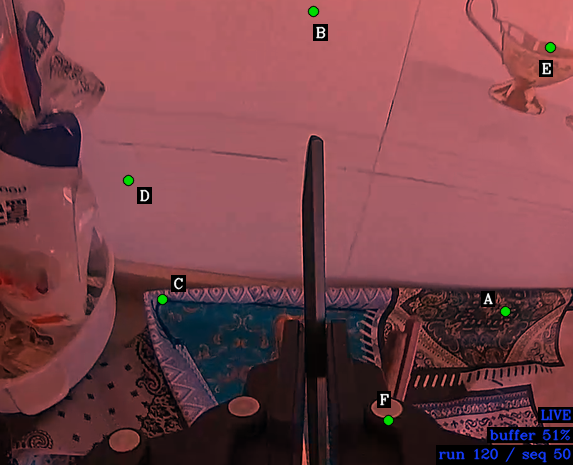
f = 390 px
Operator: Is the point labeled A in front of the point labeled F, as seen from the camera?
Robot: No.
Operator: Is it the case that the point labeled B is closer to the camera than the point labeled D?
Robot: Yes.
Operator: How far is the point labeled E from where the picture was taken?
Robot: 216 millimetres.
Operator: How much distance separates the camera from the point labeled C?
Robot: 345 millimetres.
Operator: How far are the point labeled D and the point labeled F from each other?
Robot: 290 millimetres.
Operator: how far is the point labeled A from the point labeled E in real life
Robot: 278 millimetres.
